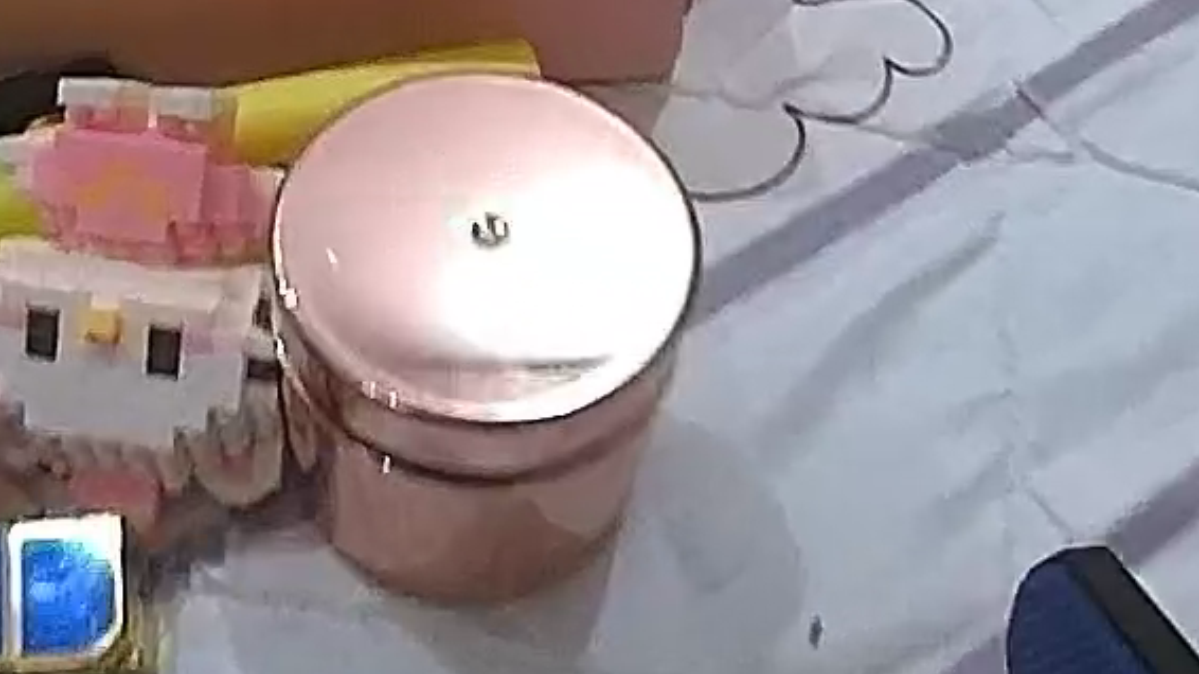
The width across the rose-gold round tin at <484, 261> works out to 4 cm.
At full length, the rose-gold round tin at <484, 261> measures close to 6 cm.
